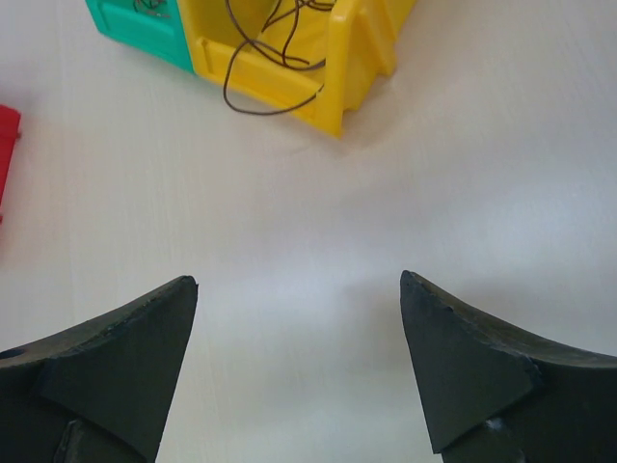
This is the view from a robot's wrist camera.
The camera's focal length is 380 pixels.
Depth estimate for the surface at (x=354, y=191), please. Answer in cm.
24.0cm
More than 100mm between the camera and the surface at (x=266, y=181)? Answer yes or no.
yes
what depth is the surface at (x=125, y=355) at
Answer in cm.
9.2cm
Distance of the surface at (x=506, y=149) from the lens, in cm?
20.9cm
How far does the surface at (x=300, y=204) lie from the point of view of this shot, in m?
0.254m
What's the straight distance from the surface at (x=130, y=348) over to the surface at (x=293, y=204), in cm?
17.1cm
